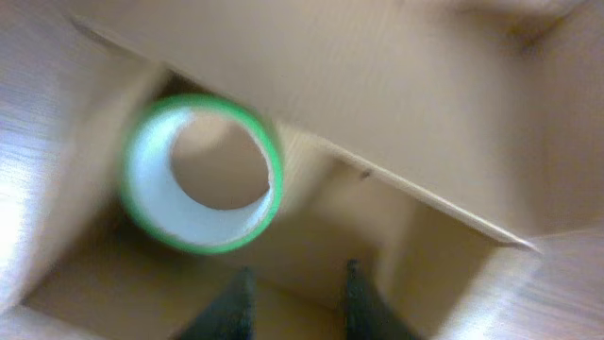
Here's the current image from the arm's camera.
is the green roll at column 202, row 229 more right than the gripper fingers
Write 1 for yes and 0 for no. 0
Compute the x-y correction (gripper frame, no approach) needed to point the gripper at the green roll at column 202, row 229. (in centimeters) left: 6.3, down: 4.7
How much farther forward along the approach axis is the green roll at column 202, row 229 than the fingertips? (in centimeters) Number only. 9.1
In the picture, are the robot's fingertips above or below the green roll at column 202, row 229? below
